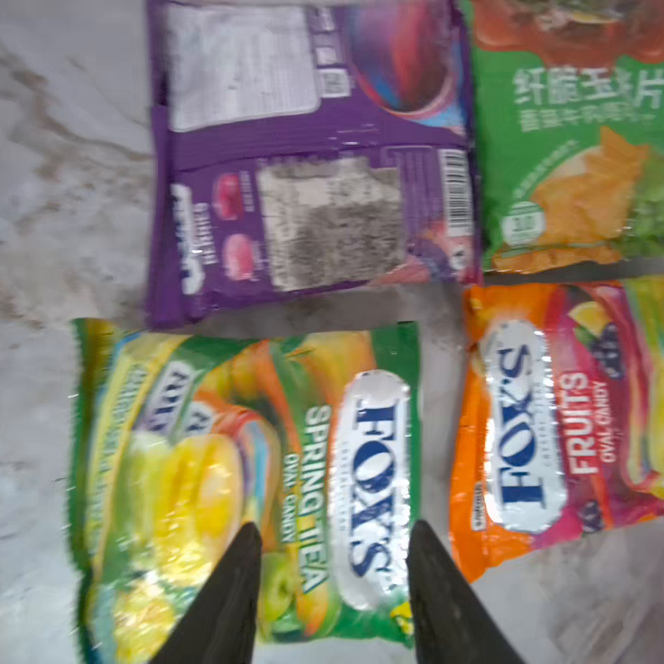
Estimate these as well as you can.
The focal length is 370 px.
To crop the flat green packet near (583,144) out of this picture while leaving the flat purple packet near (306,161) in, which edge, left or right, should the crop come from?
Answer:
right
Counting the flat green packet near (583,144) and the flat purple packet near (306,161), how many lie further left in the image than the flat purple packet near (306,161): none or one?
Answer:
none
